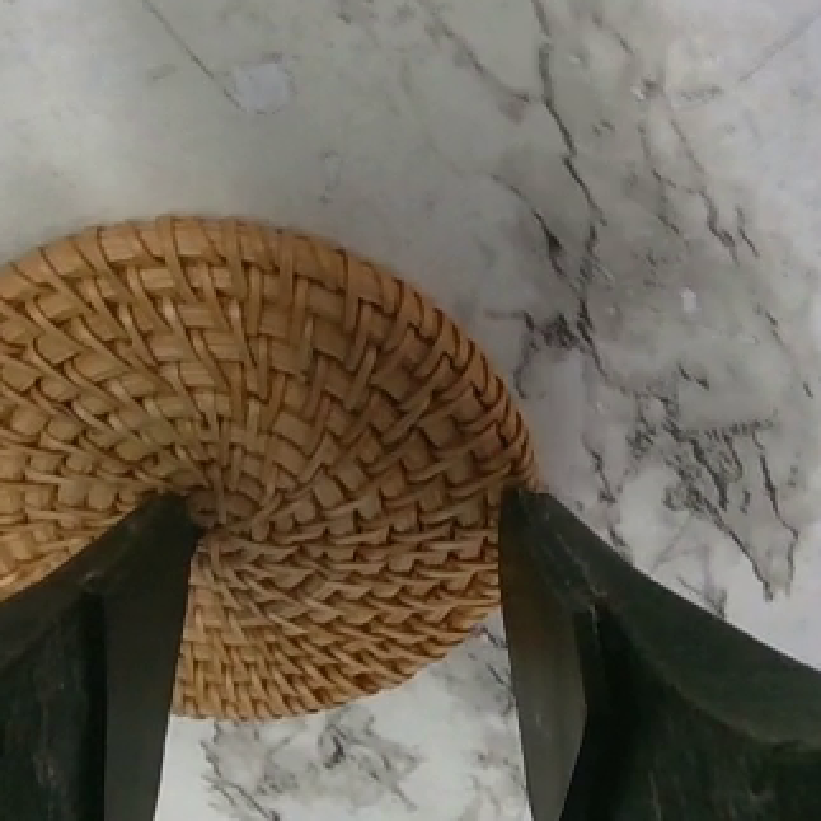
The lateral move that lines the hand up with the woven coaster at x=242, y=367 is 0.014 meters left.
In this image, the depth of the woven coaster at x=242, y=367 is roughly 0.139 meters.
